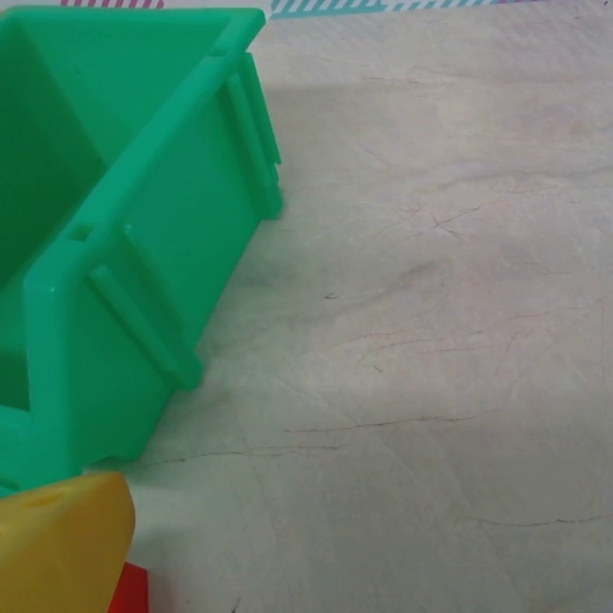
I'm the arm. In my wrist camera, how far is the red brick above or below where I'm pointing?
down by 5.6 centimetres

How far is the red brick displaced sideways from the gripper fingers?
left by 6.7 centimetres

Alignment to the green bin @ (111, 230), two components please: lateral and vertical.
left by 6.9 centimetres; up by 3.4 centimetres

